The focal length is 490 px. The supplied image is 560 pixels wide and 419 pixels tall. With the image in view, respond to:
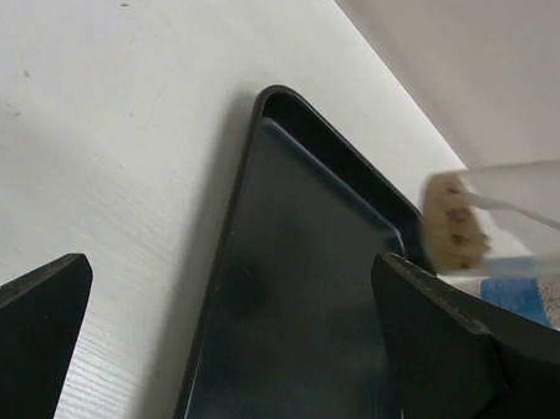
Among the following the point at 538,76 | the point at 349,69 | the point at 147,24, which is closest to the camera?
the point at 147,24

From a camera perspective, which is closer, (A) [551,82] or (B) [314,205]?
(B) [314,205]

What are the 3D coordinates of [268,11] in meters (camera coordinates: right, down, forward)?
(-0.011, -0.173, 0.424)

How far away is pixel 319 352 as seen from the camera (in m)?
0.33

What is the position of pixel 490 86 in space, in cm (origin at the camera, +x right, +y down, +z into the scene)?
(25.7, -15.1, 61.2)

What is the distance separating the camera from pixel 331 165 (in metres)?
0.41

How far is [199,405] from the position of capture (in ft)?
0.81

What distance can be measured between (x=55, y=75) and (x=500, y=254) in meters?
0.25

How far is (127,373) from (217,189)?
127 mm

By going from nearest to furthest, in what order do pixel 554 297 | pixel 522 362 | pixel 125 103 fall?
1. pixel 522 362
2. pixel 125 103
3. pixel 554 297

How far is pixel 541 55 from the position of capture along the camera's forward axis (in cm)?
56.4

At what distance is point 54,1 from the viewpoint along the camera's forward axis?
0.26m

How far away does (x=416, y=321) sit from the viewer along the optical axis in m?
0.11

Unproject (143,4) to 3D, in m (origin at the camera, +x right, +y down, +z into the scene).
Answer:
(-0.089, -0.134, 0.309)

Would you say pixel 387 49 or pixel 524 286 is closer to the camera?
pixel 524 286

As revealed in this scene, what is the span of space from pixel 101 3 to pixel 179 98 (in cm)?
7.2

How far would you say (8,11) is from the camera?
0.768 feet

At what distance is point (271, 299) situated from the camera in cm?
31.5

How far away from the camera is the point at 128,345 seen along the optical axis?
0.758ft

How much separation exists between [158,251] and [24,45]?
126 mm

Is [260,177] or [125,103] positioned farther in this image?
[260,177]

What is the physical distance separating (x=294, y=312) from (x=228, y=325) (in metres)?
0.06

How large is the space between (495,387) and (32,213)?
0.664 feet
